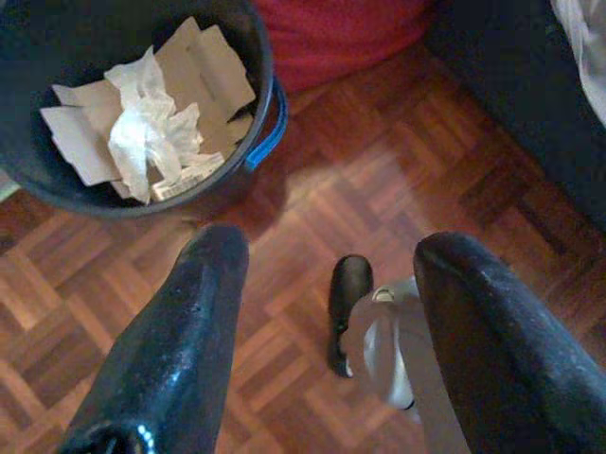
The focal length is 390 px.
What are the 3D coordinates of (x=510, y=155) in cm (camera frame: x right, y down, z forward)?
(38.5, -12.7, 68.9)

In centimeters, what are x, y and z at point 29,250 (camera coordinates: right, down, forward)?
(-46.1, 4.3, 64.8)

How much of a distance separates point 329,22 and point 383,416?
24.44 inches

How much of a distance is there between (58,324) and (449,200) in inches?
27.62

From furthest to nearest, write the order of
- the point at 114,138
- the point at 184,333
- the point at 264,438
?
the point at 264,438, the point at 114,138, the point at 184,333

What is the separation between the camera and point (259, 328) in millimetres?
638

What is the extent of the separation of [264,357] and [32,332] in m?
0.386

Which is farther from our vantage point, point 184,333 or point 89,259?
point 89,259

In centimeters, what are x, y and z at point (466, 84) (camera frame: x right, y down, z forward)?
(29.8, -25.2, 67.6)

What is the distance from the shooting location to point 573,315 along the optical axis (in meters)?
0.656

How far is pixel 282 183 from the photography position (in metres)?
0.668

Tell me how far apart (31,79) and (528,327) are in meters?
0.565

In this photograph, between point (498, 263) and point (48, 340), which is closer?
point (498, 263)

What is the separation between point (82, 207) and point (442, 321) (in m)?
0.356

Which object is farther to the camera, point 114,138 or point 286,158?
point 286,158

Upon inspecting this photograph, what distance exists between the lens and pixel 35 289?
640mm

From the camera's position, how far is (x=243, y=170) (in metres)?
0.423

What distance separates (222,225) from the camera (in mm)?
94

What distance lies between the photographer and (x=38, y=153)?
1.435 ft

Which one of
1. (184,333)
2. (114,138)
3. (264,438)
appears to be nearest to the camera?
(184,333)

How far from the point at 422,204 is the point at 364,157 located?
134 millimetres

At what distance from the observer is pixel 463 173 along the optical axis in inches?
26.81

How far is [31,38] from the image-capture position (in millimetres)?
443
